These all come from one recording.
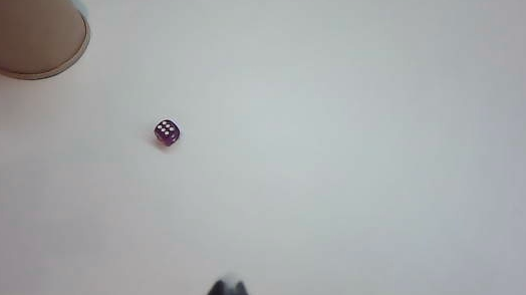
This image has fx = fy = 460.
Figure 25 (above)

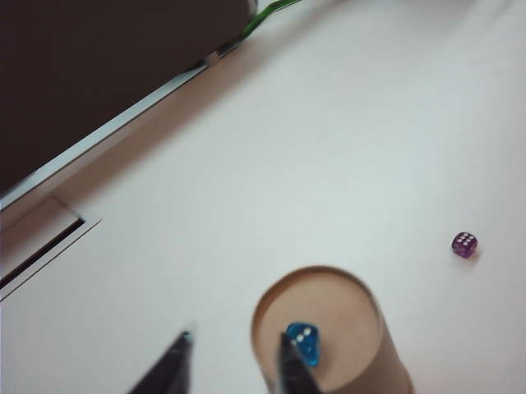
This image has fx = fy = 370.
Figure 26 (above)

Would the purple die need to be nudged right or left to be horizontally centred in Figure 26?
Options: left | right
left
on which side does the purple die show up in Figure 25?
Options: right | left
left
